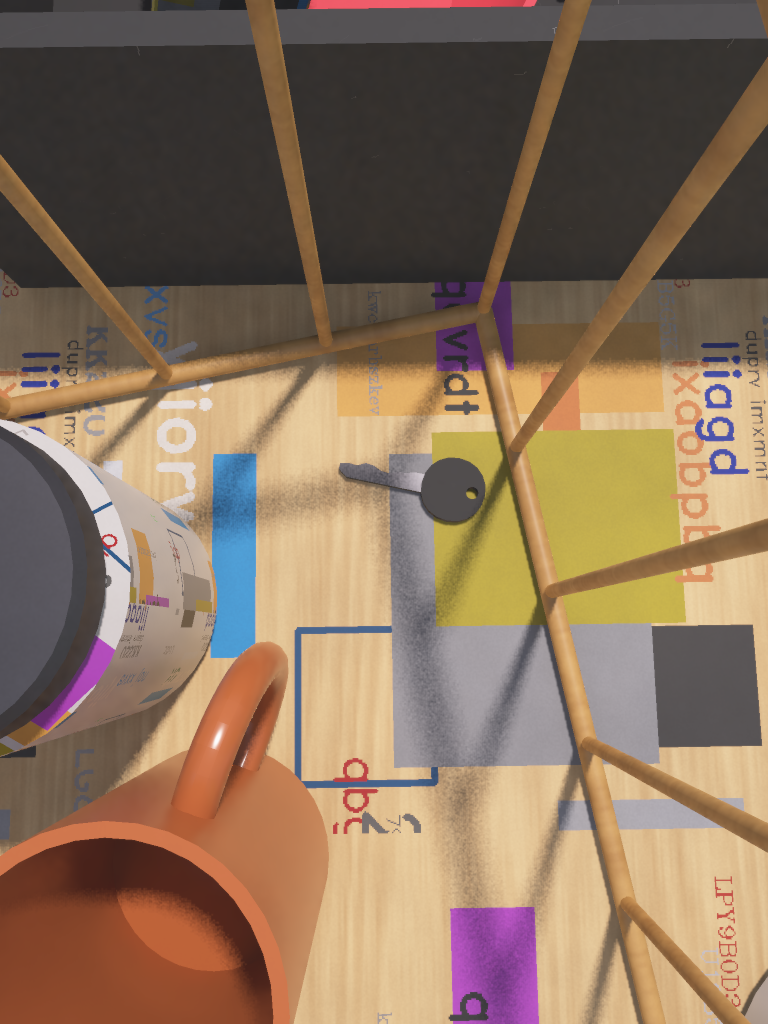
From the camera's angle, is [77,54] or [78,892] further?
[78,892]

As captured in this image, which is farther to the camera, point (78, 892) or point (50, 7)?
point (50, 7)

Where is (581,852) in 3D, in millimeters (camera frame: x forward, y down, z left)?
(267, 107, -62)

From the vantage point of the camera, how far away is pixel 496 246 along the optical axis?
0.24 meters

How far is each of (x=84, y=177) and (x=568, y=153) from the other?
0.412 feet

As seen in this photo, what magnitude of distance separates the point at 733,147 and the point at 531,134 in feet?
0.29

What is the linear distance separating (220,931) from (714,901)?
0.503 ft

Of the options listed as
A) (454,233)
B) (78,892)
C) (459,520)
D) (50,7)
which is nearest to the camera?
(78,892)

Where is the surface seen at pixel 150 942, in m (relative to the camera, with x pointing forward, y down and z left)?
(0.259, 0.131, 0.071)

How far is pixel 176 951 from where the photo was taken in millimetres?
259

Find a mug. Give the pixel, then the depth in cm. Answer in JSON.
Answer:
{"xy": [158, 906], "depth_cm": 26.1}

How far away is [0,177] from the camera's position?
15.8cm

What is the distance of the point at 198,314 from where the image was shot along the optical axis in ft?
0.96

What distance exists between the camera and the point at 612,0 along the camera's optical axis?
0.30 meters

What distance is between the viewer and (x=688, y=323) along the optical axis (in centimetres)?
29.2

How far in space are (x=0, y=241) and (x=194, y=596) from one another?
0.409 feet

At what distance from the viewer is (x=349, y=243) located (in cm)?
26.2

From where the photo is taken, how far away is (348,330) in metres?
0.28
